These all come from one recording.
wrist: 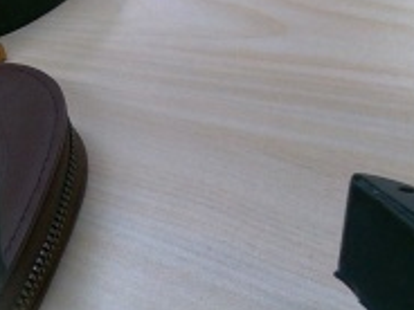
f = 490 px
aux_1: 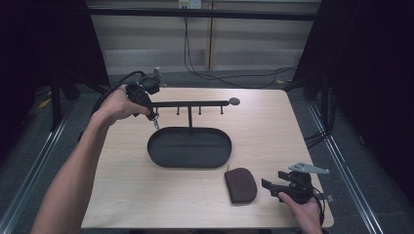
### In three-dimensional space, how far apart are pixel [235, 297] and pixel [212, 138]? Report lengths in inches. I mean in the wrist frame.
2.2 inches

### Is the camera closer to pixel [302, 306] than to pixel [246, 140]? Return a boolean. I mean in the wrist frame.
True

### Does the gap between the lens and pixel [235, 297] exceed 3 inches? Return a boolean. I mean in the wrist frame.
True

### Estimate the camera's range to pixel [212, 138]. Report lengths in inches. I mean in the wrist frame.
6.7 inches

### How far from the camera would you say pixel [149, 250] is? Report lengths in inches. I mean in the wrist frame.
5.9 inches

